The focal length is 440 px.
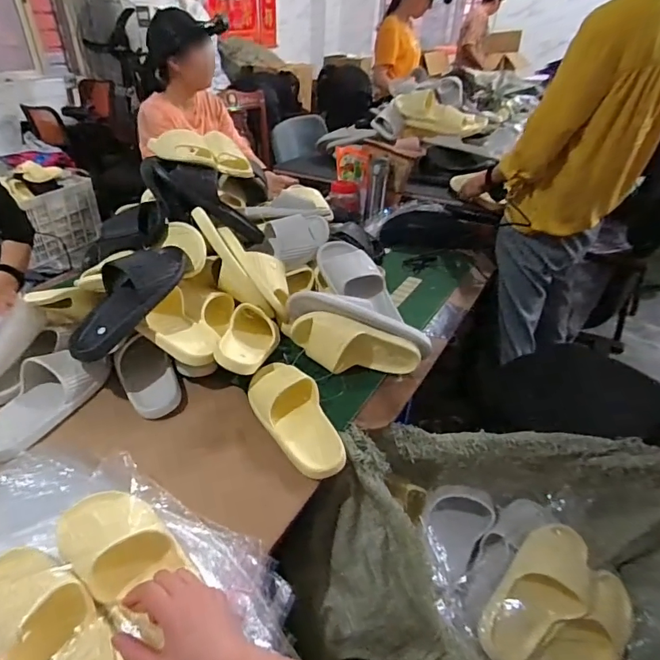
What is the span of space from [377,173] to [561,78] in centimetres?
61.6

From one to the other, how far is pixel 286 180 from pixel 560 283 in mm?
1001

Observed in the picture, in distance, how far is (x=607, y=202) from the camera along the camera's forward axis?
52.20 inches

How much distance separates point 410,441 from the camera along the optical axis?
795mm

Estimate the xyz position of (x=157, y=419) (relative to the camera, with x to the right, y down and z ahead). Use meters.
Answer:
(-0.308, 0.160, 0.743)

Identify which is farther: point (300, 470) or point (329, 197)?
point (329, 197)

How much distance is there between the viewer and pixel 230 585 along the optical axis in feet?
1.669

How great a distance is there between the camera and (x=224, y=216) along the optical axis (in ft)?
3.125

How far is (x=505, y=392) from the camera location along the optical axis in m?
1.606

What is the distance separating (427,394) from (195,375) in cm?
133.2

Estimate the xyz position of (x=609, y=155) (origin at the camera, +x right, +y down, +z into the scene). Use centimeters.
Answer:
(68.2, -42.8, 117.6)

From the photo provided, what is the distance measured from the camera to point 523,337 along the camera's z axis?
1.512 meters

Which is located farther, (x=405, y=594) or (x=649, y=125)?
(x=649, y=125)

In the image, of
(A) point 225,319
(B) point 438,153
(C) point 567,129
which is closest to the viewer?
(A) point 225,319

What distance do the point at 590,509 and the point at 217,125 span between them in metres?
1.811

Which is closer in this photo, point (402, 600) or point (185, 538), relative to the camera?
point (185, 538)

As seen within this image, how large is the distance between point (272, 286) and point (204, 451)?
357mm

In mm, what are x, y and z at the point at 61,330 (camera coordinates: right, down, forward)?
(-547, 1, 841)

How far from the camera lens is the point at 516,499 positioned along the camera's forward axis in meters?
0.879

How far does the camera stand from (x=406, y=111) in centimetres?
197.9

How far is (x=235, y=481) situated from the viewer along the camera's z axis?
0.638m

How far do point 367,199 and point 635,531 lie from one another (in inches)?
49.69

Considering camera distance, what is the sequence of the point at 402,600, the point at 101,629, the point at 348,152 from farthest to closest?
the point at 348,152, the point at 402,600, the point at 101,629
